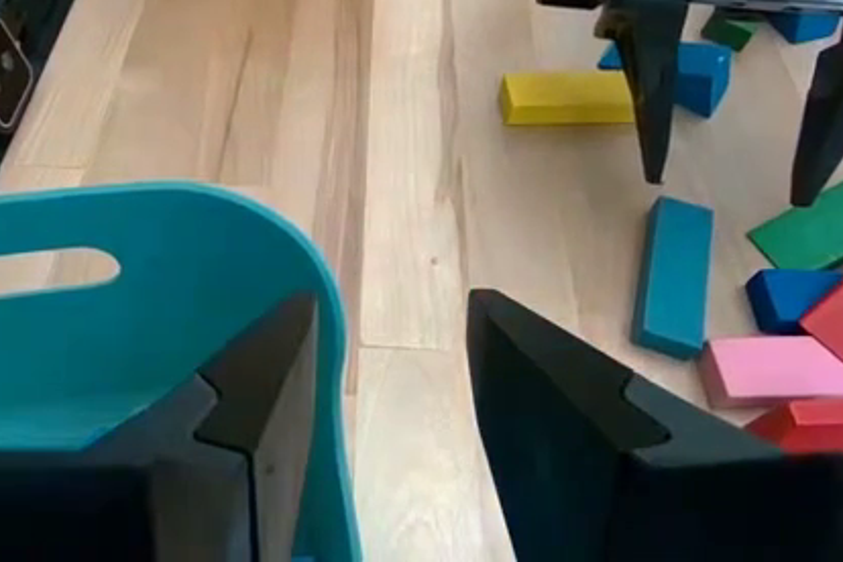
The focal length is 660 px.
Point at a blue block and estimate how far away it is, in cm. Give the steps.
Position in the image: (679, 233)
Opposite edges: (642, 273), (706, 282)
Apparent size = sqrt((706 - 642)^2 + (282 - 273)^2) = 65 px
Physical size: about 2.7 cm
Depth = focal length * physical size / apparent size = 660 * 2.7 / 65 = 27.4 cm
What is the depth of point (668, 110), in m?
0.270
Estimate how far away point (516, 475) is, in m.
0.081
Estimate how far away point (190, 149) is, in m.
0.338
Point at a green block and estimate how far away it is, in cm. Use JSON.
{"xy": [815, 237], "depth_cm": 29.1}
